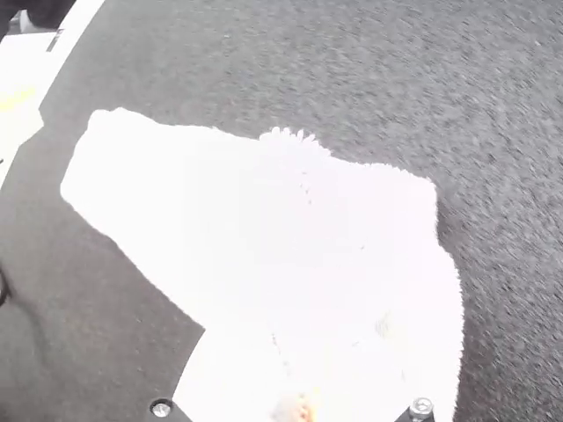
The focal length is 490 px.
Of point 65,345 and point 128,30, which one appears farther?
point 128,30

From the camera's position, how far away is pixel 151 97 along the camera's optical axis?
1.192 ft

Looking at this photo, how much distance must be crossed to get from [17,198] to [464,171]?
0.48m

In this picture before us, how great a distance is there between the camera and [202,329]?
0.26m

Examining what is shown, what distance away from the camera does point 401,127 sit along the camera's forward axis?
22.6cm

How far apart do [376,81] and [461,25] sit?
5.8 centimetres

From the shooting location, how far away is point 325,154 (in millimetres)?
242

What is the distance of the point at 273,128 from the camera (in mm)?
272

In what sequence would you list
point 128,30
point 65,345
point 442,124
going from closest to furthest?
point 442,124
point 65,345
point 128,30

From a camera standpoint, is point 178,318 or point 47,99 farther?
point 47,99

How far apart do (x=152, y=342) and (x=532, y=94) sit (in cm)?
24.9

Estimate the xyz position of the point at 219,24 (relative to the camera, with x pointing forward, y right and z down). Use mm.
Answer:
(345, -53, -151)

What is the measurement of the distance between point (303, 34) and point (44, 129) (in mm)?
357

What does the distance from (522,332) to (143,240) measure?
0.723 ft

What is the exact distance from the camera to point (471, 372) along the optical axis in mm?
170

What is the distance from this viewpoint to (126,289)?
30.4 centimetres

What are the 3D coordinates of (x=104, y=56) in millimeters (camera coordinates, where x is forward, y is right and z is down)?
(455, -195, -174)

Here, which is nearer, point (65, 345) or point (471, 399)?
point (471, 399)

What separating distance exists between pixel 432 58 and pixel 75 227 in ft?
0.99

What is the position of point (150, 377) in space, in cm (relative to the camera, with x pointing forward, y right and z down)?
(26.6, -8.2, 9.4)

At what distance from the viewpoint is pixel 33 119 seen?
0.29 m

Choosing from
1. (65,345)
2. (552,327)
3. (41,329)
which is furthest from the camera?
(41,329)

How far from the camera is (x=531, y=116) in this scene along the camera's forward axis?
0.615 feet
